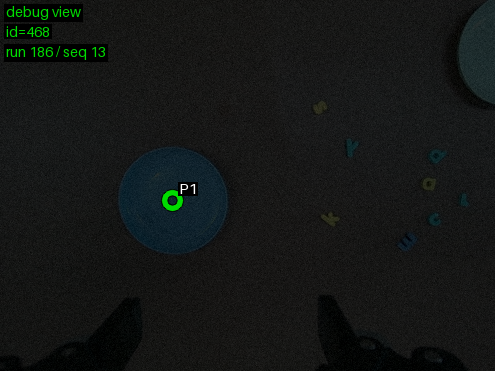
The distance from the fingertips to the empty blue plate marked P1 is 426 mm.
